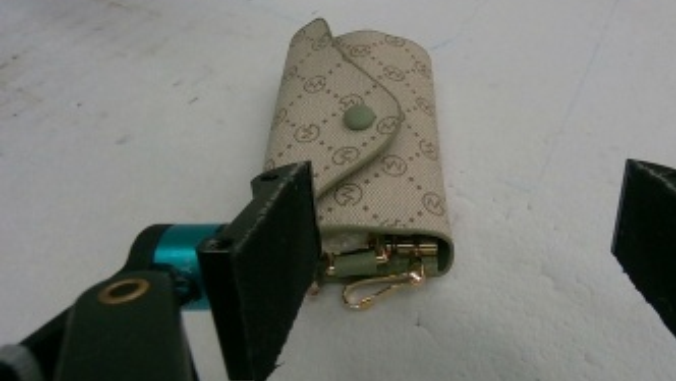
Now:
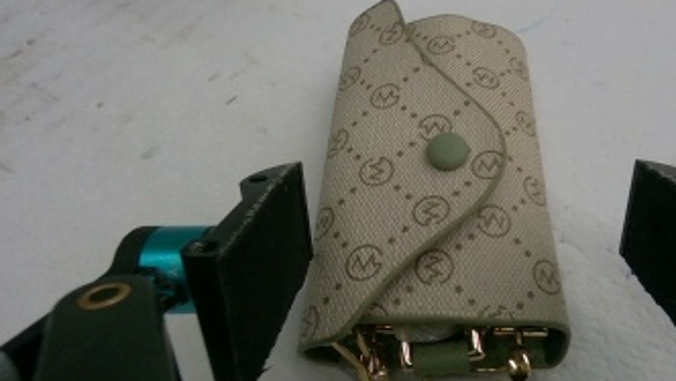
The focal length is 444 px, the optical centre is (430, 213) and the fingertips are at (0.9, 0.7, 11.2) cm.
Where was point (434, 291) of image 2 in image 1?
[348, 210]
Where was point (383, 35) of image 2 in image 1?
[315, 43]
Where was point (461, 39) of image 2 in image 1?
[376, 47]
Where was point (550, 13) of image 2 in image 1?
[456, 35]
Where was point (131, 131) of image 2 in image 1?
[107, 123]
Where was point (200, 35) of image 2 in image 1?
[166, 52]
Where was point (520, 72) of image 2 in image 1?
[422, 71]
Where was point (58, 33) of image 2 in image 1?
[39, 50]
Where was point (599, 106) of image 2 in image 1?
[491, 102]
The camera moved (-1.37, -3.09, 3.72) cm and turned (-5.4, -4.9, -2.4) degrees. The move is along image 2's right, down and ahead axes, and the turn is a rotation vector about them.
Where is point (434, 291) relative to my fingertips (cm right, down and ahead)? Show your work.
Same point in image 1: (348, 210)
Lens distortion: small
Corrected for the turn = (348, 210) rotated by (5.4, 4.9, 2.4) degrees = (388, 166)
Shift in y = 166 − 291 = -125 px
Pixels from centre = 166 − 213 = -47 px
Depth = (focal length × move down − pixels from centre × move ahead) / shift = (444 × (-3.09) − (-47) × 3.72) / (-125) = (-1371.96 − (-174.84)) / (-125) = -1197.12 / (-125) = 9.6 cm
Right of the camera = (x − centre x) × depth / focal length = (434 − 430) × 9.6 / 444 = 0.1 cm
Down from the camera = (y − centre y) × depth / focal length = (291 − 213) × 9.6 / 444 = 1.7 cm
From the fingertips = (right, down, depth) − fingertips = (0.1, 1.7, 9.6) − (0.9, 0.7, 11.2) = (-0.8, 1.0, -1.6) cm
Would the fingertips close on that exact spot? yes
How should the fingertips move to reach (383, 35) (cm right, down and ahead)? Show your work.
Same point in image 1: (315, 43)
Lens distortion: small
Corrected for the turn = (315, 43) rotated by (5.4, 4.9, 2.4) degrees = (359, -7)
Shift in y = -7 − 35 = -42 px
Pixels from centre = -7 − 213 = -220 px
Depth = (focal length × move down − pixels from centre × move ahead) / shift = (444 × (-3.09) − (-220) × 3.72) / (-42) = (-1371.96 − (-818.4)) / (-42) = -553.56 / (-42) = 13.2 cm
Right of the camera = (x − centre x) × depth / focal length = (383 − 430) × 13.2 / 444 = -1.4 cm
Down from the camera = (y − centre y) × depth / focal length = (35 − 213) × 13.2 / 444 = -5.3 cm
From the fingertips = (right, down, depth) − fingertips = (-1.4, -5.3, 13.2) − (0.9, 0.7, 11.2) = (-2.3, -6.0, 2.0) cm
Would the fingertips close on that exact spot? no
